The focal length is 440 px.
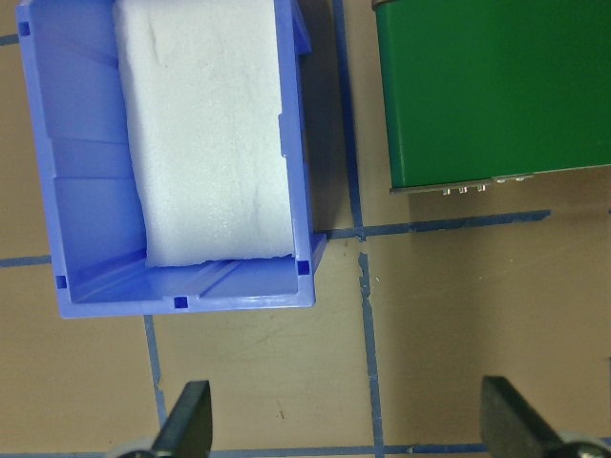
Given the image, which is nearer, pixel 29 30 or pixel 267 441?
pixel 29 30

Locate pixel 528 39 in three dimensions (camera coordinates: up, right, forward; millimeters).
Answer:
(149, 172, 345)

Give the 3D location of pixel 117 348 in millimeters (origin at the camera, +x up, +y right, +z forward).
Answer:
(-132, -213, 496)

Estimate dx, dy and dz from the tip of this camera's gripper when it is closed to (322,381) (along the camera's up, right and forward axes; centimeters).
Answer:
(-10.3, 0.3, 31.3)

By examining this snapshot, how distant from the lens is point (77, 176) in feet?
1.182

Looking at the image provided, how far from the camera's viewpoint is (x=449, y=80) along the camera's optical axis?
0.355 meters

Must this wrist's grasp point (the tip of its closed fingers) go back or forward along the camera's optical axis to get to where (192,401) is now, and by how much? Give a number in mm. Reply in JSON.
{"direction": "back", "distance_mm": 30}

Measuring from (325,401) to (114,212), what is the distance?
0.947 ft

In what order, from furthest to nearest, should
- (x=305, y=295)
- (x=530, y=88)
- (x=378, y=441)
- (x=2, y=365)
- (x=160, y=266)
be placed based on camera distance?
(x=2, y=365) → (x=378, y=441) → (x=160, y=266) → (x=530, y=88) → (x=305, y=295)

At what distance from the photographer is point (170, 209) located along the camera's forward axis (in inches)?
17.05

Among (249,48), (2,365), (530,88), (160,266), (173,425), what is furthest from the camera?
(2,365)

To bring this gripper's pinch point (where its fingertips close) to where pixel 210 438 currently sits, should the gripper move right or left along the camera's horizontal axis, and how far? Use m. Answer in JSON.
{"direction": "left", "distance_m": 0.045}

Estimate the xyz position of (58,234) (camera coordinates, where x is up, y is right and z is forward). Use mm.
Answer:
(-3, -191, 339)

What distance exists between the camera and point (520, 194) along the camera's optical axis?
42.6cm

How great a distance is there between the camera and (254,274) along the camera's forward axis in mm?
388

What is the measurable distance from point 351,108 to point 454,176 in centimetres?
13.0

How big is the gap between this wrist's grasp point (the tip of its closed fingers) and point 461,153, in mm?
259

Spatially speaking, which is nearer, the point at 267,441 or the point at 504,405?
the point at 504,405

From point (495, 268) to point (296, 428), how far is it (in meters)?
0.271

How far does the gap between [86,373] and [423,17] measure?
503 millimetres

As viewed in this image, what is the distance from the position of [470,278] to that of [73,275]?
1.177ft

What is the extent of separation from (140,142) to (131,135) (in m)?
0.012

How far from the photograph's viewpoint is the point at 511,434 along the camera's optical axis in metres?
0.123

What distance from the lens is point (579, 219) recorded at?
0.423 m

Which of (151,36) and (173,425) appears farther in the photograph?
(151,36)

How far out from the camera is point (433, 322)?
45.1cm

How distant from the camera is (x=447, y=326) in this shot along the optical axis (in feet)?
1.477
